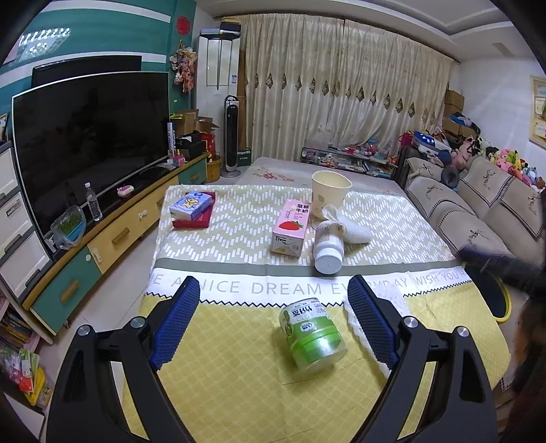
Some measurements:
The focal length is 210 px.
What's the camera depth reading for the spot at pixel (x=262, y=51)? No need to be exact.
2.1 m.
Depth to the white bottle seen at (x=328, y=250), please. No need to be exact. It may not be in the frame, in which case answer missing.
0.3 m.
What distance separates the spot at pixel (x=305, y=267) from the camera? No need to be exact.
0.3 m.
